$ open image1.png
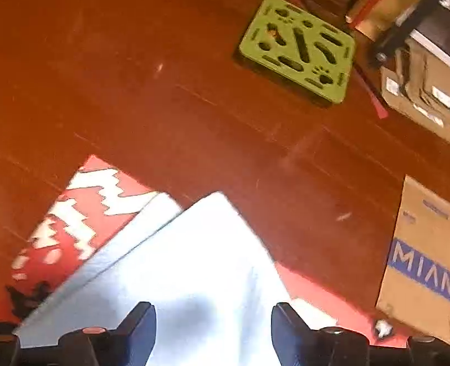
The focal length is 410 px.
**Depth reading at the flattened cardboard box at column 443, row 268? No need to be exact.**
roughly 39 inches

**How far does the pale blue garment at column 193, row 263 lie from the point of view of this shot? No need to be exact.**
roughly 10 inches

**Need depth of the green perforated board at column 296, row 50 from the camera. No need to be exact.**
roughly 42 inches

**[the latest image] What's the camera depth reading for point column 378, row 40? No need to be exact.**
roughly 49 inches

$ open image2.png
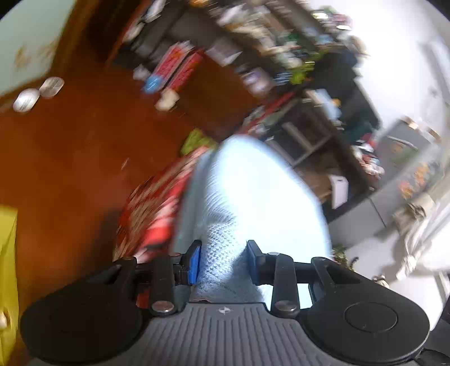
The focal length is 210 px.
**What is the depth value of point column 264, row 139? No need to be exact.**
roughly 55 inches

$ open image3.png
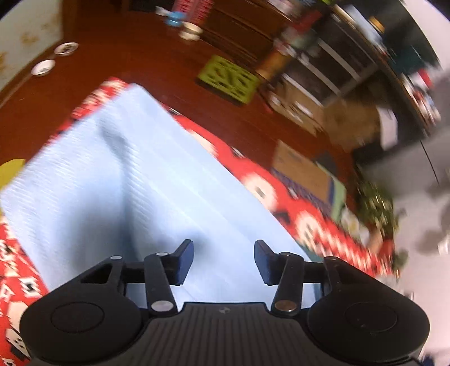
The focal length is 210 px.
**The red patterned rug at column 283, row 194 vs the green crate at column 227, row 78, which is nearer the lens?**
the red patterned rug

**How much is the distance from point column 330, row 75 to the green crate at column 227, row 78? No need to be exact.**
roughly 33 inches

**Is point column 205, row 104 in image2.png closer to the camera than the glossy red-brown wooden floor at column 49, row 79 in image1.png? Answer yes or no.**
no

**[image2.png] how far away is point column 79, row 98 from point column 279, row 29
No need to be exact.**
roughly 57 inches

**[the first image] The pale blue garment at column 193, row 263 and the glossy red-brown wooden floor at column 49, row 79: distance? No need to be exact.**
roughly 31 inches

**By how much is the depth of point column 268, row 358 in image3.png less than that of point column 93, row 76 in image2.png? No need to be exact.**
38 inches

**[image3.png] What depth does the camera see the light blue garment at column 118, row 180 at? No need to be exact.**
roughly 9 inches

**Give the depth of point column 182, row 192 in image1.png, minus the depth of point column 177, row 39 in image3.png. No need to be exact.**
-9 inches

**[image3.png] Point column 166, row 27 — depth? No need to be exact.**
roughly 43 inches

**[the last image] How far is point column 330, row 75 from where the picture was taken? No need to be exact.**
roughly 48 inches

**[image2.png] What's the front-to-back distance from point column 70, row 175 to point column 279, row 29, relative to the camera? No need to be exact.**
roughly 22 inches

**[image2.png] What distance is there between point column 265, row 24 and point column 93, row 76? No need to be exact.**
roughly 50 inches

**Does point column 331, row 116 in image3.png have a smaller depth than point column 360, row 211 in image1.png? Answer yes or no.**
no

